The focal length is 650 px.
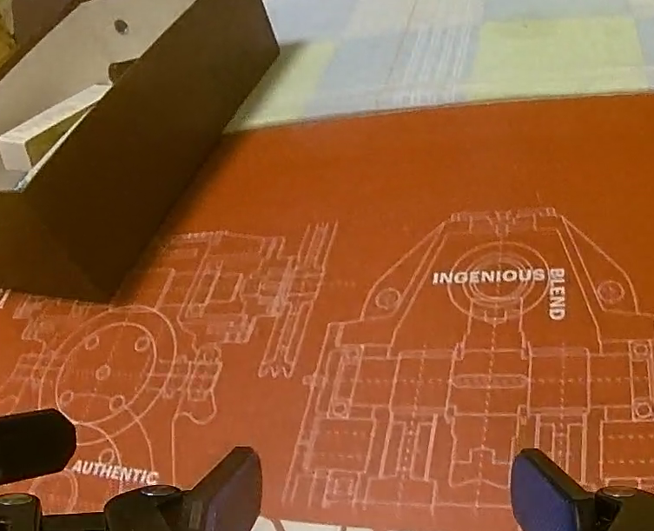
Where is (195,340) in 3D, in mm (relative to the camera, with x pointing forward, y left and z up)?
(422, 87, -48)

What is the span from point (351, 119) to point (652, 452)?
0.367 meters

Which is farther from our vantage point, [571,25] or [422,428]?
[571,25]

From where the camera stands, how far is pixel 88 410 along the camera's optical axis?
1.345 ft

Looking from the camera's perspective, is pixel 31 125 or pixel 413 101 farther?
pixel 31 125

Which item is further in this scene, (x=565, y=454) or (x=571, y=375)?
(x=571, y=375)

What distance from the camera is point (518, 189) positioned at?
42.4 cm

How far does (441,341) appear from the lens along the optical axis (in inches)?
14.18

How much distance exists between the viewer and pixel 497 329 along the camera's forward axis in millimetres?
354

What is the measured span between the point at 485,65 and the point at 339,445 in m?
0.362

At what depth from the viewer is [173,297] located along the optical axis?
1.506ft

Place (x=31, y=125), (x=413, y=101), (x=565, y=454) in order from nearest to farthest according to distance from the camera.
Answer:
(x=565, y=454) → (x=413, y=101) → (x=31, y=125)

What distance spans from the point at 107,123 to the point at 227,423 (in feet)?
0.790

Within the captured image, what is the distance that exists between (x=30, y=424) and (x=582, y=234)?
0.327 meters

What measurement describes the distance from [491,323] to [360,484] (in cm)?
11.7

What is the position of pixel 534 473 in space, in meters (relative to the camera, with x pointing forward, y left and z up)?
(0.113, -0.039, -0.039)

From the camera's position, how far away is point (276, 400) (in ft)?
1.213

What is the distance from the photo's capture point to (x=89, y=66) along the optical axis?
0.726m

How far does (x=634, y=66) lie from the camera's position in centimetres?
47.9

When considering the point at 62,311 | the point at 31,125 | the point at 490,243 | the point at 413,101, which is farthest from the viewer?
the point at 31,125

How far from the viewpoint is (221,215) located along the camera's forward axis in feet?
1.668

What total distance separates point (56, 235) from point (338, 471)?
25.3 cm

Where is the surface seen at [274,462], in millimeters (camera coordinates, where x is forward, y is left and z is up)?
(341, 30, -106)
